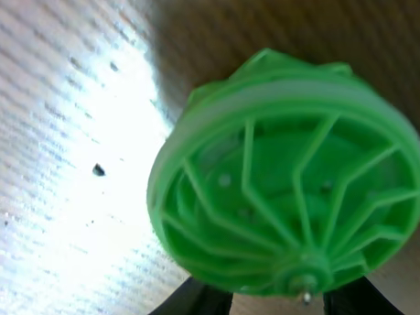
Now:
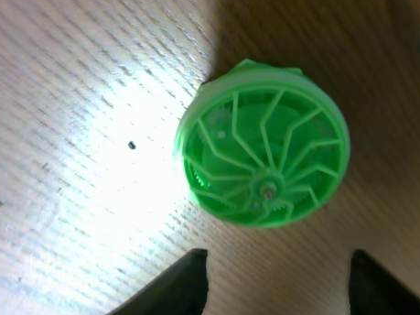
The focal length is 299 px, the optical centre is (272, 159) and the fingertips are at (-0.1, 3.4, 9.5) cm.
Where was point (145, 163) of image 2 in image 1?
[118, 196]
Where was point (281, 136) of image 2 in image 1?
[321, 182]
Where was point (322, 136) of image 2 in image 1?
[391, 185]
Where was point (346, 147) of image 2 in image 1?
out of view
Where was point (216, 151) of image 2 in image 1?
[215, 214]
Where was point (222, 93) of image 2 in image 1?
[227, 119]
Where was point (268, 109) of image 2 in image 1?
[308, 148]
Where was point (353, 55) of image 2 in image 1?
out of view
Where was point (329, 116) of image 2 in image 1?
[409, 156]
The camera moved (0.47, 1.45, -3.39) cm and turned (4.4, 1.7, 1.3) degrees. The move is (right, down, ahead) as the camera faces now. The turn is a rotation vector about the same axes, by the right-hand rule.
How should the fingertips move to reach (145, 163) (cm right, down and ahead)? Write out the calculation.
Same point in image 1: (118, 196)
Lens distortion: small
Corrected for the turn = (118, 196) rotated by (-4.4, -1.7, -1.3) degrees = (106, 224)
Disparity in y = 224 - 163 = 61 px
Pixels from centre = 224 - 159 = 65 px
Depth = (focal length * move down - pixels from centre * move ahead) / disparity = (299 * 1.45 - 65 * (-3.39)) / 61 = (433.55 - (-220.35)) / 61 = 653.9 / 61 = 10.7 cm
Right of the camera = (x - centre x) * depth / focal length = (145 - 272) * 10.7 / 299 = -4.5 cm
Down from the camera = (y - centre y) * depth / focal length = (163 - 159) * 10.7 / 299 = 0.1 cm
From the fingertips = (right, down, depth) - fingertips = (-4.5, 0.1, 10.7) - (-0.1, 3.4, 9.5) = (-4.4, -3.3, 1.2) cm
Between the fingers? no
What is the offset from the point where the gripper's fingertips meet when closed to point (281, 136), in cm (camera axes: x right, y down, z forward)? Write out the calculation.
Same point in image 1: (321, 182)
Lens distortion: small
Corrected for the turn = (321, 182) rotated by (-4.4, -1.7, -1.3) degrees = (313, 204)
Disparity in y = 204 - 136 = 68 px
Pixels from centre = 204 - 159 = 45 px
Depth = (focal length * move down - pixels from centre * move ahead) / disparity = (299 * 1.45 - 45 * (-3.39)) / 68 = (433.55 - (-152.55)) / 68 = 586.1 / 68 = 8.6 cm
Right of the camera = (x - centre x) * depth / focal length = (281 - 272) * 8.6 / 299 = 0.3 cm
Down from the camera = (y - centre y) * depth / focal length = (136 - 159) * 8.6 / 299 = -0.7 cm
From the fingertips = (right, down, depth) - fingertips = (0.3, -0.7, 8.6) - (-0.1, 3.4, 9.5) = (0.4, -4.1, -0.9) cm
Between the fingers? no
